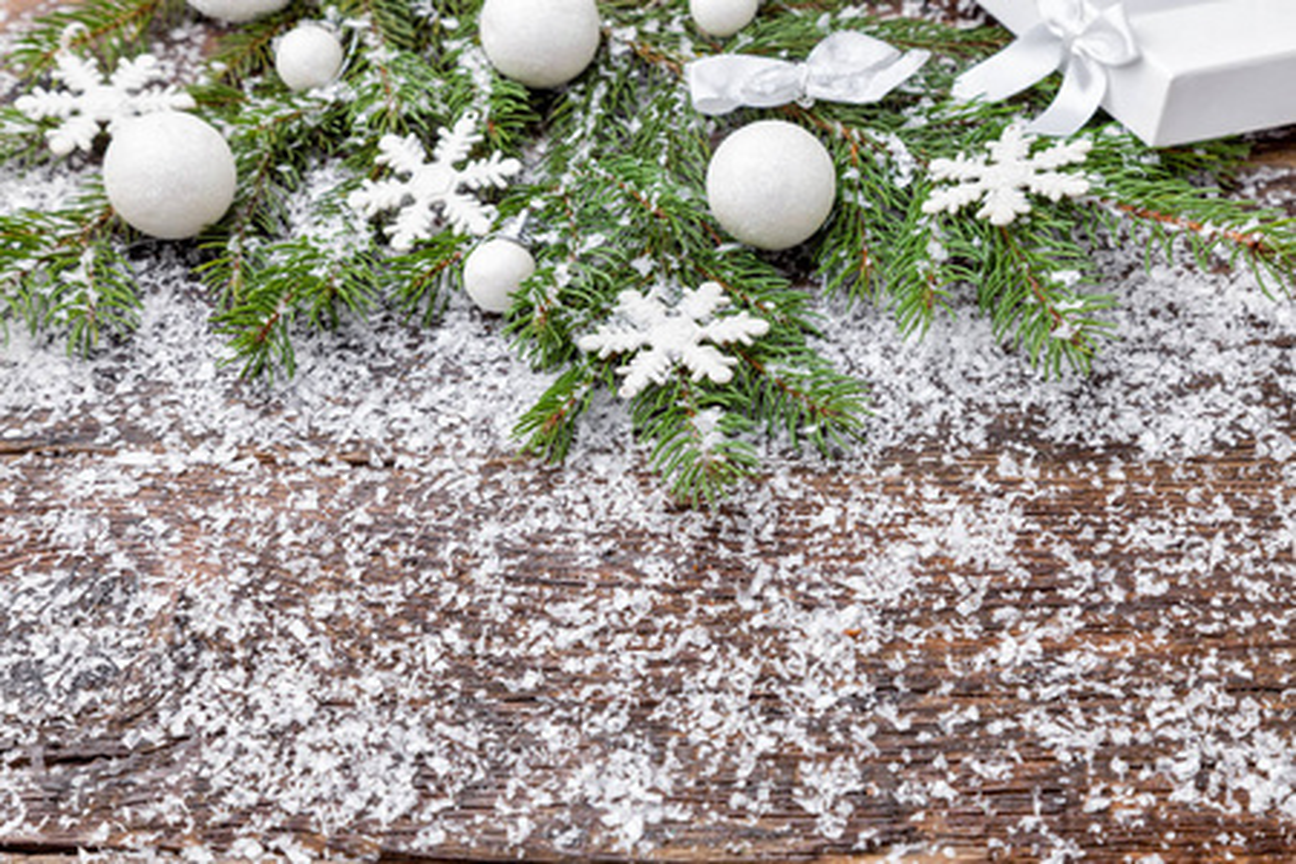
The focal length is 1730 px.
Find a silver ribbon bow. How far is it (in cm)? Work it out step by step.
Location: (807, 79)
Opposite edges: (689, 87), (925, 61)
Size in pixels = sqrt((925 - 689)^2 + (87 - 61)^2) = 237 px
Physical size: about 7.5 cm
Depth = focal length * physical size / size in pixels = 1730 * 7.5 / 237 = 54.7 cm
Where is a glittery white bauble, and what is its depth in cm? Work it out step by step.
Location: (168, 174)
Opposite edges: (105, 154), (231, 197)
Size in pixels = sqrt((231 - 105)^2 + (197 - 154)^2) = 133 px
Physical size: about 4.1 cm
Depth = focal length * physical size / size in pixels = 1730 * 4.1 / 133 = 53.3 cm
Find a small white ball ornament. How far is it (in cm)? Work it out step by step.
Location: (770, 185)
Opposite edges: (707, 182), (836, 185)
Size in pixels = sqrt((836 - 707)^2 + (185 - 182)^2) = 129 px
Physical size: about 3.9 cm
Depth = focal length * physical size / size in pixels = 1730 * 3.9 / 129 = 52.3 cm
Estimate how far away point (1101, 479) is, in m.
0.491
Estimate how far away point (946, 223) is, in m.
0.529
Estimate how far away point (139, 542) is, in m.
0.494
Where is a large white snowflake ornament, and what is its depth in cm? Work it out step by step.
Location: (672, 338)
Opposite edges: (580, 347), (767, 326)
Size in pixels = sqrt((767 - 580)^2 + (347 - 326)^2) = 188 px
Physical size: about 5.5 cm
Depth = focal length * physical size / size in pixels = 1730 * 5.5 / 188 = 50.6 cm
